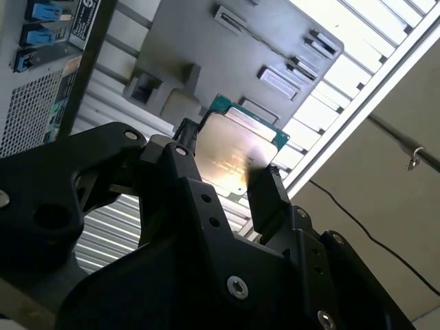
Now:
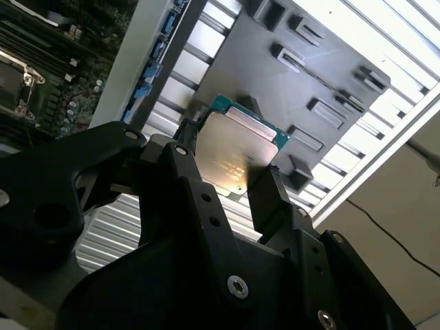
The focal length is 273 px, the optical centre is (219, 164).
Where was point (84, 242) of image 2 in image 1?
hidden
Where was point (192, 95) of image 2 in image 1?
[134, 64]
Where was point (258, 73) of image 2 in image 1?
[201, 37]
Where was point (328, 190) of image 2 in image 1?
[290, 170]
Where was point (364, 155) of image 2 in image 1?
[324, 131]
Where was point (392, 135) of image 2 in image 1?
[352, 108]
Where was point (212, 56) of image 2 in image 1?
[150, 18]
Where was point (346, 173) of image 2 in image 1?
[306, 151]
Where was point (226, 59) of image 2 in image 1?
[165, 22]
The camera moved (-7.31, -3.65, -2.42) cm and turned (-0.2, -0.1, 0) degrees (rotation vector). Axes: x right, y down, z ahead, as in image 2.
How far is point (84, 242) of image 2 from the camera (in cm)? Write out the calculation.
In image 1: hidden, so can't triangulate
Depth ≈ 51.6 cm
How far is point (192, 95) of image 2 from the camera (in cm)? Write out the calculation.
In image 1: (134, 64)
Lens distortion: small
With the camera's turn undone = (134, 64) rotated by (0.2, 0.1, 0) degrees = (134, 63)
Parallax in x = 134 - 192 = -58 px
Pixels from centre = 134 - 219 = -85 px
Depth = (focal length * move right - pixels from centre * move ahead) / parallax = (273 * (-7.31) - (-85) * (-2.42)) / (-58) = (-1995.63 - 205.7) / (-58) = -2201.33 / (-58) = 38.0 cm
